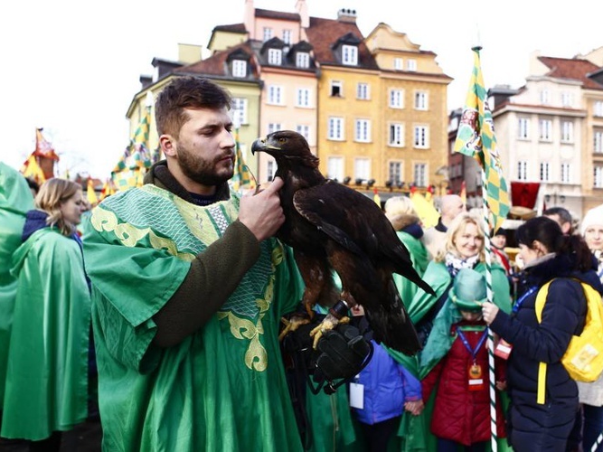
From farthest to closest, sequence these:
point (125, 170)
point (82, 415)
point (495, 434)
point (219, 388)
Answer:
1. point (125, 170)
2. point (82, 415)
3. point (495, 434)
4. point (219, 388)

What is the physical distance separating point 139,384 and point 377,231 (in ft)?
3.23

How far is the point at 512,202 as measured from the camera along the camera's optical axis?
1436cm

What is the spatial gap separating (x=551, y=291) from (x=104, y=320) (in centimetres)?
289

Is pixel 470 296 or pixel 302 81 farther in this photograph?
pixel 302 81

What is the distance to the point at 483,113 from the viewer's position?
15.2ft

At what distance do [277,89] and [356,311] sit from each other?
112 ft

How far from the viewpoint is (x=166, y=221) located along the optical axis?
6.74 feet

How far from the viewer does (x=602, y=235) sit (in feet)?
20.6

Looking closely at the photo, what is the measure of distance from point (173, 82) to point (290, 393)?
1330mm

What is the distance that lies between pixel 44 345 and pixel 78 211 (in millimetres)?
1218

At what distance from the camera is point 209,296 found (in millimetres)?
1842

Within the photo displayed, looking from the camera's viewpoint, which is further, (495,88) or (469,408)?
(495,88)

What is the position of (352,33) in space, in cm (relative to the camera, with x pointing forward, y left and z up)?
(3610, -322, 1222)

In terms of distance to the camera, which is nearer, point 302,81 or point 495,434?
point 495,434

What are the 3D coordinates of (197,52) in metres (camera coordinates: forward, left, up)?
(40.11, 7.30, 12.17)

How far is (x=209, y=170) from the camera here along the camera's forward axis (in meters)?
2.16

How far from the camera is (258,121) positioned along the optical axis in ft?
114

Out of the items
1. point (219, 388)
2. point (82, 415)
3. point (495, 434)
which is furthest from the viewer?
point (82, 415)

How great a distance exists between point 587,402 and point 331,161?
30891 mm

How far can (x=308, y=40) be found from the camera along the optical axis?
38.1 meters

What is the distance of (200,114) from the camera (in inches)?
84.0

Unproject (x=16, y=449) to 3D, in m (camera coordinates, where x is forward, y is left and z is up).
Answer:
(5.48, 2.72, -2.13)
